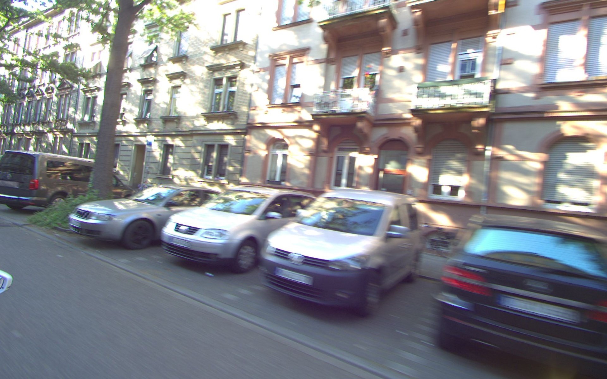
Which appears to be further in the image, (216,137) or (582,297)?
(216,137)

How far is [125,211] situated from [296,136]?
8.55 metres

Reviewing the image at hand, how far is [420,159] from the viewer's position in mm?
11117

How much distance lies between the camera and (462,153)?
34.8 ft

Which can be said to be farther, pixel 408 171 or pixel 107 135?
pixel 408 171

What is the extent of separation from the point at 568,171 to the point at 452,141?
3304 mm

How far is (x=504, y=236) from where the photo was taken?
3.30 metres

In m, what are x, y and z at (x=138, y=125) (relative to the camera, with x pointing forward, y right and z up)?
(20.45, -10.89, 4.56)

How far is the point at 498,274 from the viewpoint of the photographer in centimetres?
309

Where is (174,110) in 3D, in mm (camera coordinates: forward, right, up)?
(19528, -8174, 5290)

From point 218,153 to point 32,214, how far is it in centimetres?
832

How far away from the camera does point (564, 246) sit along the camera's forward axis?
3045mm

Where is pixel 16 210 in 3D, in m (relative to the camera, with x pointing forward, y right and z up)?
(10.08, -9.33, -0.39)

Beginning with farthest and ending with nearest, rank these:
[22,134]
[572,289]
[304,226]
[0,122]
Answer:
[0,122]
[22,134]
[304,226]
[572,289]

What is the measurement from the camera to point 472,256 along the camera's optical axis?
3.35m

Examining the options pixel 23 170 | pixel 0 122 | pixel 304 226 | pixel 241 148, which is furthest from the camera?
pixel 0 122

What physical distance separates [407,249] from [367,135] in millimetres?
6843

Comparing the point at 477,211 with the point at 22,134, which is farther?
the point at 22,134

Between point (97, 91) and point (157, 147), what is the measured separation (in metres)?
8.92

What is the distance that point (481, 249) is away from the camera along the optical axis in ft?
10.8

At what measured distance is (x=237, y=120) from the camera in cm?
1572

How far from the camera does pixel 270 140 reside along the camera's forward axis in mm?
14506

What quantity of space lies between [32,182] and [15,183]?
1.60 ft
